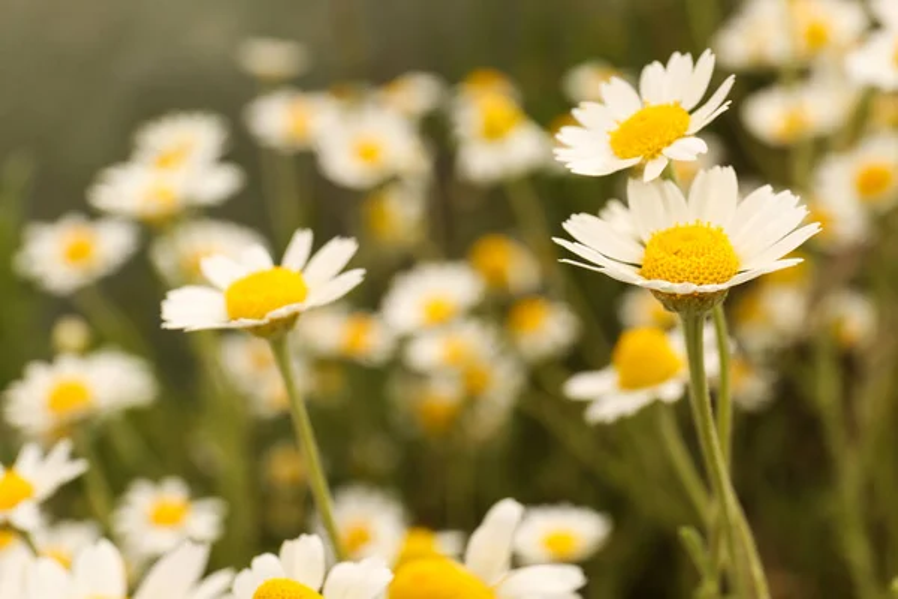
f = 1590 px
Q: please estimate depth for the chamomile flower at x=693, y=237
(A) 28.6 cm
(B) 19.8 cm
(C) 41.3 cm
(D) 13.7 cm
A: B
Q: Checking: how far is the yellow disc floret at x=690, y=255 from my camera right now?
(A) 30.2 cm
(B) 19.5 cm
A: B
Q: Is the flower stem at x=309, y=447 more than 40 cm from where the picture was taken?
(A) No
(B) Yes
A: A
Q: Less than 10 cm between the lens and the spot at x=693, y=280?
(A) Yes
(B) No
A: B
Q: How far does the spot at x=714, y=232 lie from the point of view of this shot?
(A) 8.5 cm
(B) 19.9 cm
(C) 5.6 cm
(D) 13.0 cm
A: B
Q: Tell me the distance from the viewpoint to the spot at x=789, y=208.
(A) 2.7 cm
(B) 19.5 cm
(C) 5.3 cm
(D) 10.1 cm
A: B
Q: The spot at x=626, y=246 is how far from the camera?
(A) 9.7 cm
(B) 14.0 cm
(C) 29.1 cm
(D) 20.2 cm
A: D
